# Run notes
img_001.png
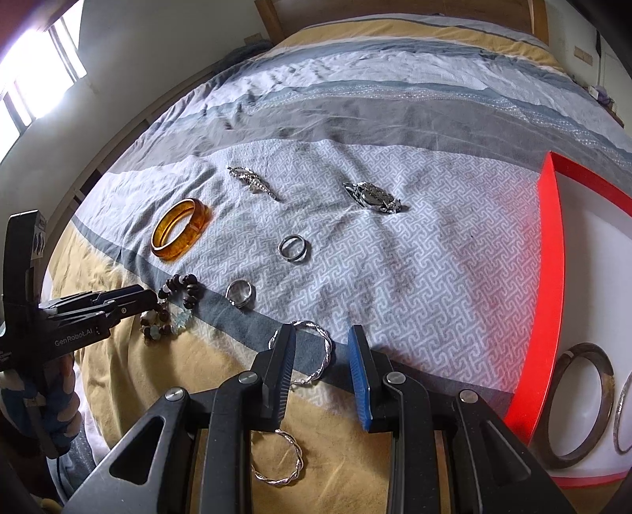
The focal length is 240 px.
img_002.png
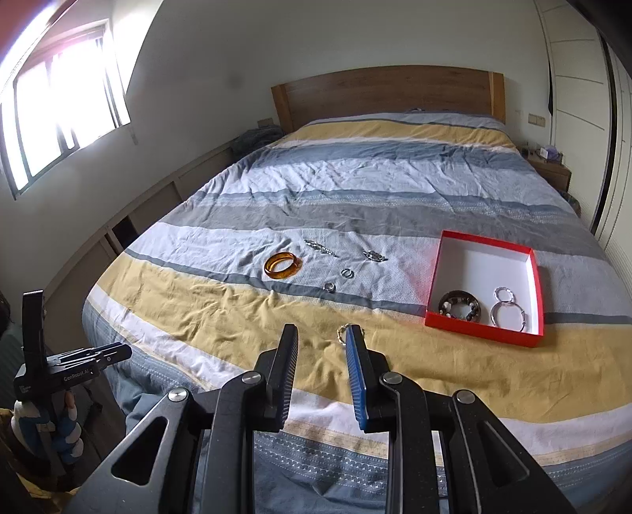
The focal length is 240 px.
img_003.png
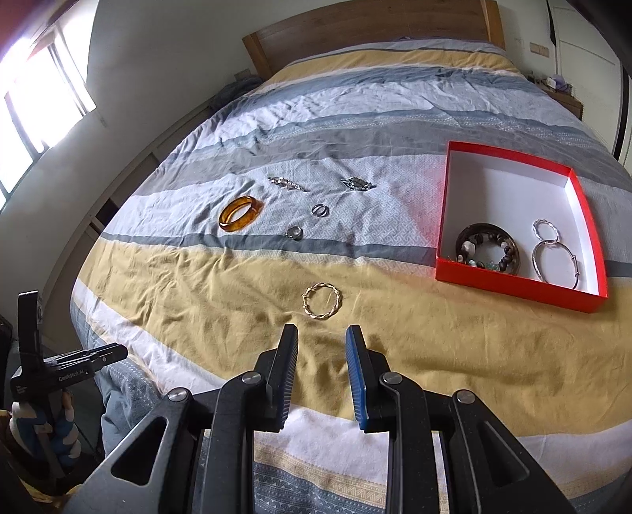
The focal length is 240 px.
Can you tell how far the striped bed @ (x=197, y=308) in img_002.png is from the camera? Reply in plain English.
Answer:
Seen from the camera, the striped bed @ (x=197, y=308) in img_002.png lies at a depth of 478 mm.
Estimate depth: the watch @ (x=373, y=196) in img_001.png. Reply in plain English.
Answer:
The watch @ (x=373, y=196) in img_001.png appears at a camera distance of 180 mm.
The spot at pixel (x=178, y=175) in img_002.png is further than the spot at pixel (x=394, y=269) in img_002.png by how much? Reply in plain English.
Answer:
The front-to-back separation from the spot at pixel (x=394, y=269) in img_002.png back to the spot at pixel (x=178, y=175) in img_002.png is 1066 mm.
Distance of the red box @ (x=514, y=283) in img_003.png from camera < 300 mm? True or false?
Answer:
True.
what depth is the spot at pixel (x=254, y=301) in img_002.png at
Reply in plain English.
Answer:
From the look of it, the spot at pixel (x=254, y=301) in img_002.png is 460 mm from the camera.
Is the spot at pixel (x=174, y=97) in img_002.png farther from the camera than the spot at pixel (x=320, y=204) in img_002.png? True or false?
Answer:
True.
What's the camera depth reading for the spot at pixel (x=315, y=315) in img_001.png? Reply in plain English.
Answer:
From the lens, the spot at pixel (x=315, y=315) in img_001.png is about 144 mm away.
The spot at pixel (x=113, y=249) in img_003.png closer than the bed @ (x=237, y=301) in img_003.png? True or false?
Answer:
False.
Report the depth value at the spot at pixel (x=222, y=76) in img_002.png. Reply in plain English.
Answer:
The camera sees the spot at pixel (x=222, y=76) in img_002.png at a depth of 1546 mm.
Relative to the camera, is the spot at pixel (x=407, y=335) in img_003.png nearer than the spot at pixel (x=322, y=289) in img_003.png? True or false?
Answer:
True.
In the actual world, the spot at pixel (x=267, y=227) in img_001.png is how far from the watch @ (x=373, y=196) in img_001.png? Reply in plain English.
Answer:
The spot at pixel (x=267, y=227) in img_001.png and the watch @ (x=373, y=196) in img_001.png sit about 88 mm from each other.
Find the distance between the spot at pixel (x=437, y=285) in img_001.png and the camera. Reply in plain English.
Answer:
The spot at pixel (x=437, y=285) in img_001.png sits 131 mm from the camera.
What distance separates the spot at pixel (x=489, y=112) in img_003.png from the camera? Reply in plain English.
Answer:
The spot at pixel (x=489, y=112) in img_003.png sits 388 mm from the camera.
